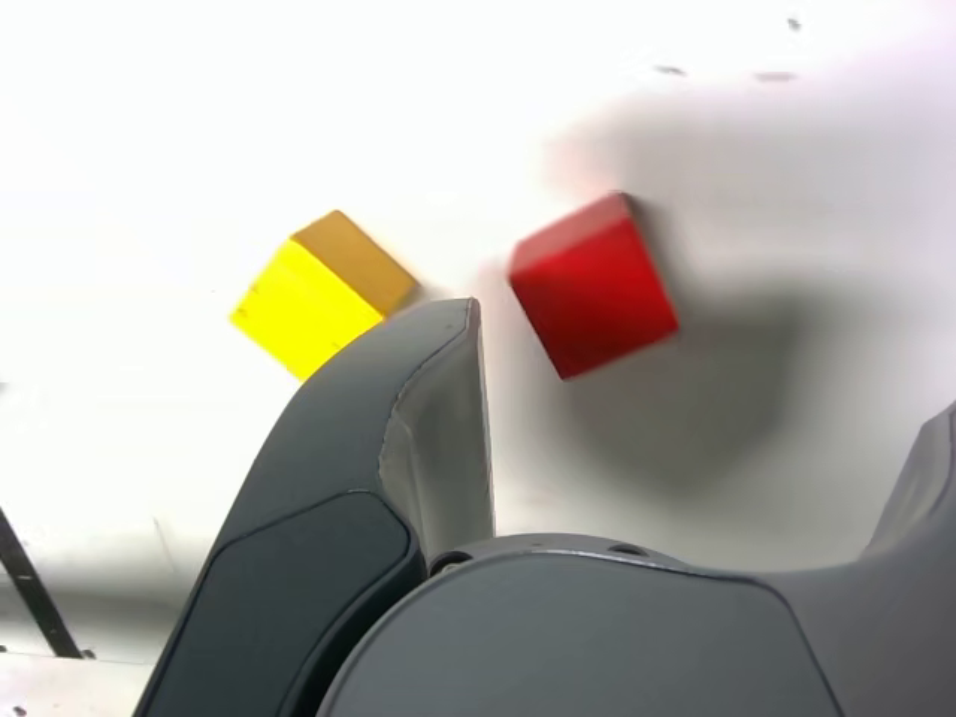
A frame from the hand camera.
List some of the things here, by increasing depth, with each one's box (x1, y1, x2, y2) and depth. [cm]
red cube: [509, 193, 678, 379]; 17.3 cm
yellow cube: [232, 212, 417, 379]; 18.4 cm

